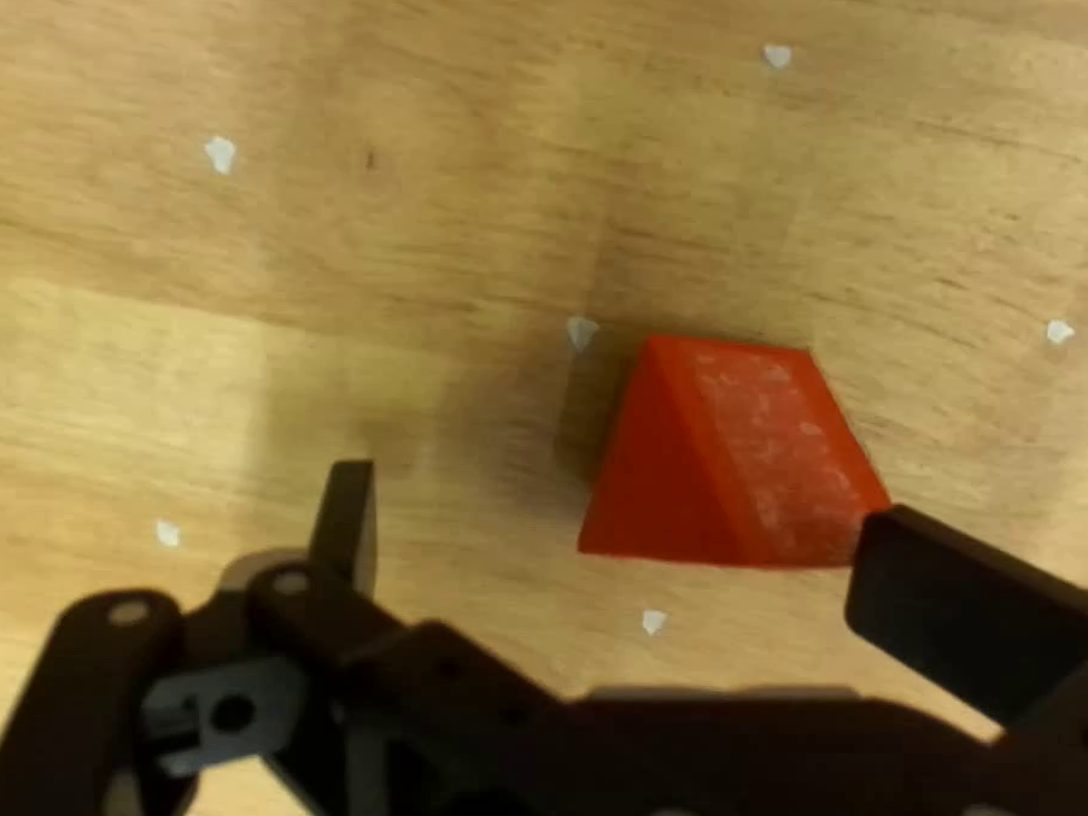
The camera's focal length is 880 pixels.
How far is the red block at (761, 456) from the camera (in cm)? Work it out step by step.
Actual size ≈ 4.6 cm
Edge pixels: (610, 442), (871, 467)
Apparent size = √((871 − 610)² + (467 − 442)²) = 262 px
Depth = focal length × actual size ÷ apparent size = 880 × 4.6 ÷ 262 = 15.5 cm
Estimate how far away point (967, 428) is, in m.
0.182
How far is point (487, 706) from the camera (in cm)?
8.5
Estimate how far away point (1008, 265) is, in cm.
16.9
